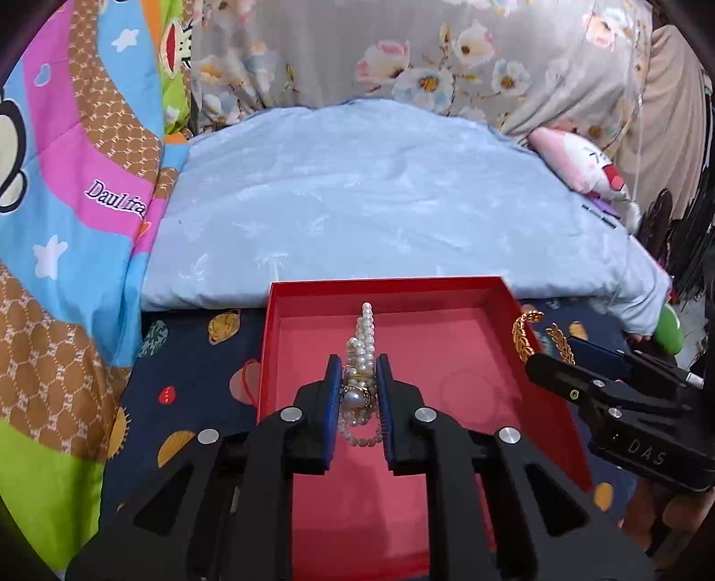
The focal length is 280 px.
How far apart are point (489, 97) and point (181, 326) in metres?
1.12

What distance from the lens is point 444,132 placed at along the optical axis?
29.61 inches

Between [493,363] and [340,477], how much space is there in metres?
0.18

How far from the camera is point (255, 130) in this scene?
0.63 metres

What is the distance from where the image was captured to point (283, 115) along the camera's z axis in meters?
0.71

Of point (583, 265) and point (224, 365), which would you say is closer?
point (224, 365)

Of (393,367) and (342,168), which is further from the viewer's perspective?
(342,168)

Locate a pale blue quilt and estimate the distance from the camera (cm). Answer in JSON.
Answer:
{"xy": [380, 201], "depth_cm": 38.7}

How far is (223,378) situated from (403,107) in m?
0.95

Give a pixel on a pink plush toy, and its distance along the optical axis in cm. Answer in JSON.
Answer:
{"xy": [577, 166], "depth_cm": 63.1}

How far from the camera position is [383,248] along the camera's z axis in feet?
1.03

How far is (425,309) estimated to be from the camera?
0.941ft

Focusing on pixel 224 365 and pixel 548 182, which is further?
pixel 548 182

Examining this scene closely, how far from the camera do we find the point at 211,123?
738 mm

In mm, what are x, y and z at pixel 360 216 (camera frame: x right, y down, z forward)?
(3, -97, 355)

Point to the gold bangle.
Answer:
(523, 333)

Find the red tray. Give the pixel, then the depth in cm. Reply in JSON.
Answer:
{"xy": [452, 286], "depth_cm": 27.1}

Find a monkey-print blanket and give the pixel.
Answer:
[67,224]

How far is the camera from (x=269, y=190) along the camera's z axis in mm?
381

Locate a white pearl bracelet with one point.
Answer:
(364, 340)

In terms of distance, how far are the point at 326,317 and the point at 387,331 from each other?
2.45 inches

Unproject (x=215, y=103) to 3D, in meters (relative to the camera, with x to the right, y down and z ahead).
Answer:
(-0.491, -0.644, 0.691)

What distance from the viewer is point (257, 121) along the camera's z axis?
668 mm
